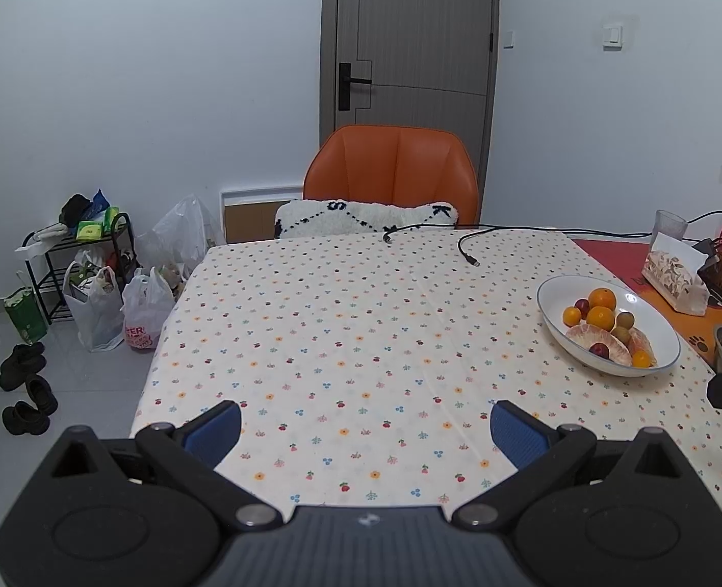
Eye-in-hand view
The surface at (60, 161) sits 4.6 feet from the camera.
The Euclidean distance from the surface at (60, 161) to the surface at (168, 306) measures 3.5 feet.
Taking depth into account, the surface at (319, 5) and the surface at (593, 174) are 4.5 feet apart.
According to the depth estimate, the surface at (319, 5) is 4.4 feet from the camera.
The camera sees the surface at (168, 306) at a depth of 4.6 feet.
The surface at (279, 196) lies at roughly 5.7 feet from the camera.
